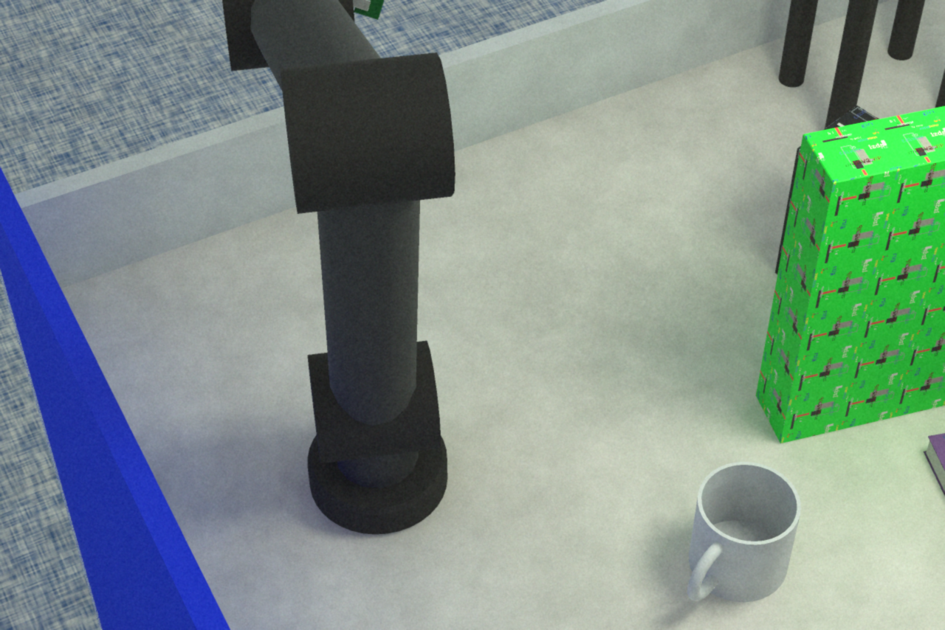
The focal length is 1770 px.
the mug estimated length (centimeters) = 11
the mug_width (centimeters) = 8
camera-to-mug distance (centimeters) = 147
